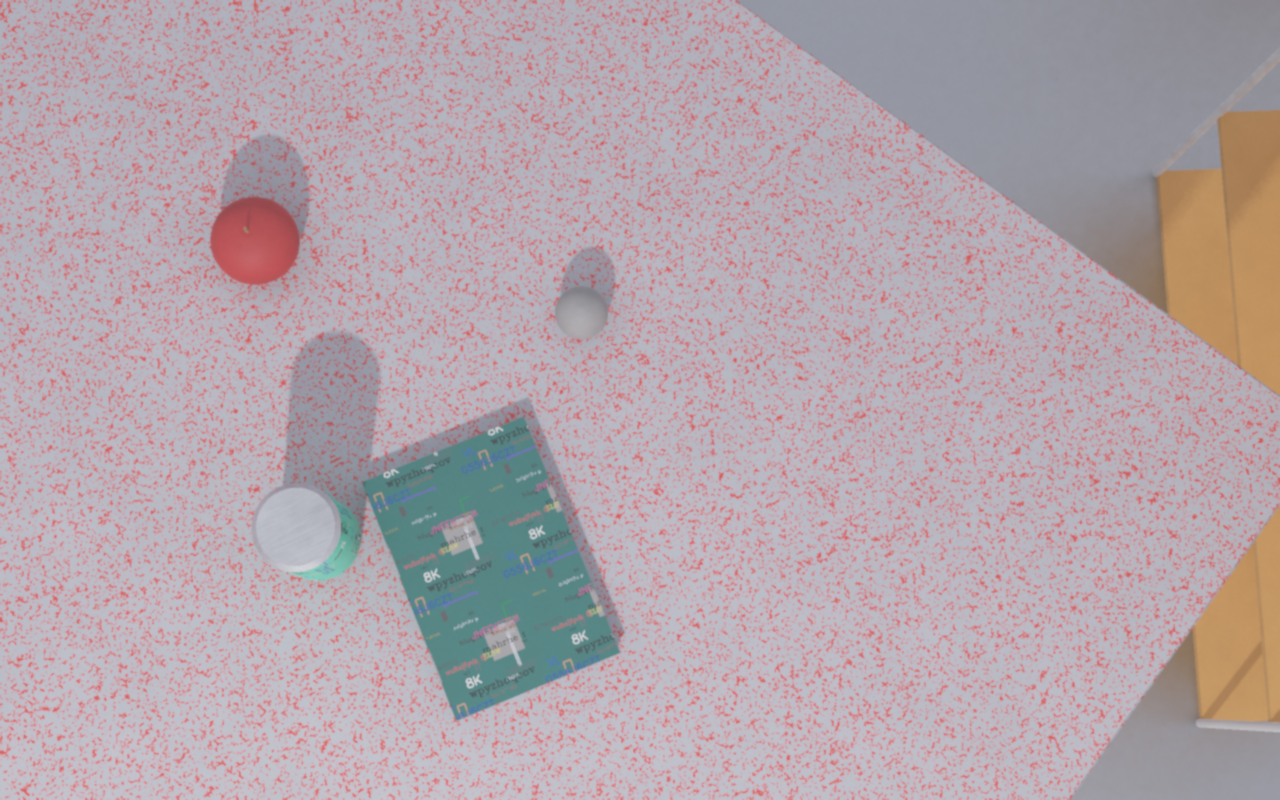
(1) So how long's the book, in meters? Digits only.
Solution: 0.20
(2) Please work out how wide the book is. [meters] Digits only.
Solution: 0.14
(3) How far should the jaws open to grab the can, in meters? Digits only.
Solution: 0.06
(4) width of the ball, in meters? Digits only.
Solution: 0.04
